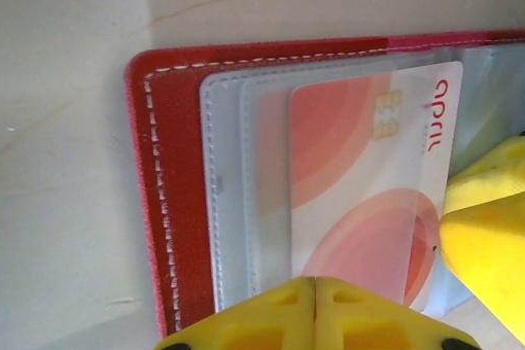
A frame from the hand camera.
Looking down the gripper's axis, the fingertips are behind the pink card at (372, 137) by 2.4 centimeters.
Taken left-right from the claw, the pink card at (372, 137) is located 1.4 centimeters to the right.
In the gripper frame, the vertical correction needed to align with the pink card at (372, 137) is 3.0 centimeters up.
